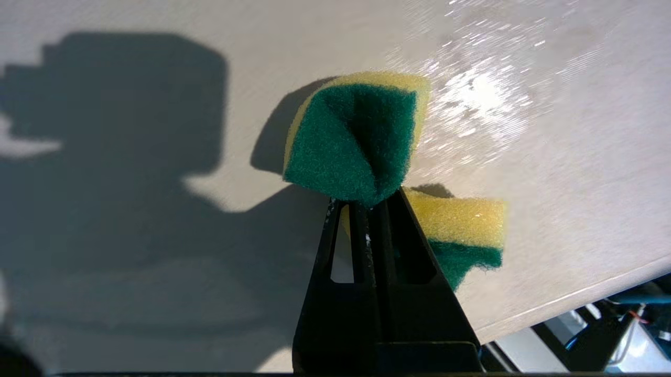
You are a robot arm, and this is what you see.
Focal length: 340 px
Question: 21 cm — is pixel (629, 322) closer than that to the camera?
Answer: No

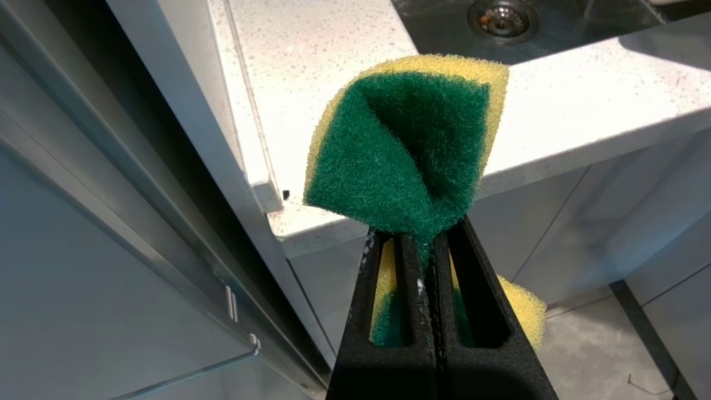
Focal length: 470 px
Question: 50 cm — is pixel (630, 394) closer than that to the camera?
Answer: No

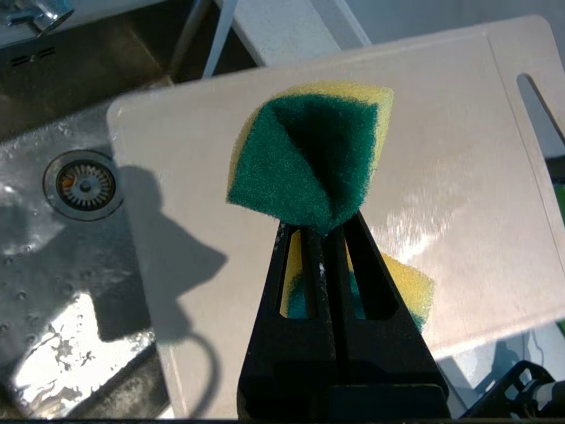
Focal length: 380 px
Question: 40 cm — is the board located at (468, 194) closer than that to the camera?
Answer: Yes

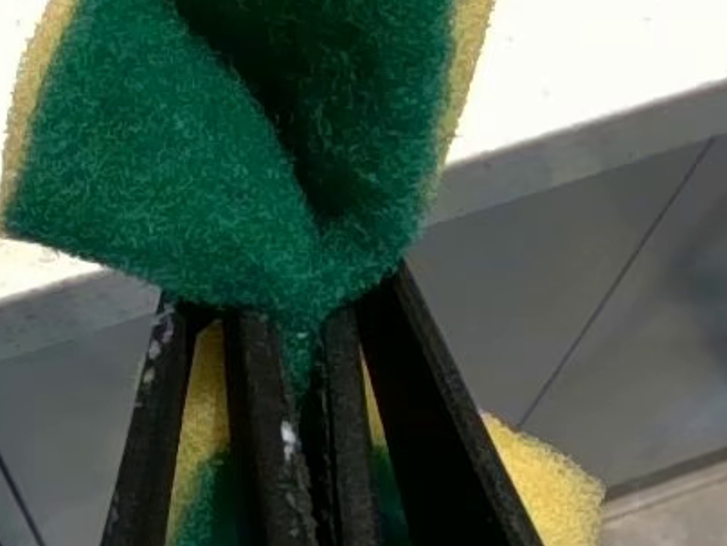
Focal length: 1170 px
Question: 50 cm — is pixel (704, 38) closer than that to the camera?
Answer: Yes

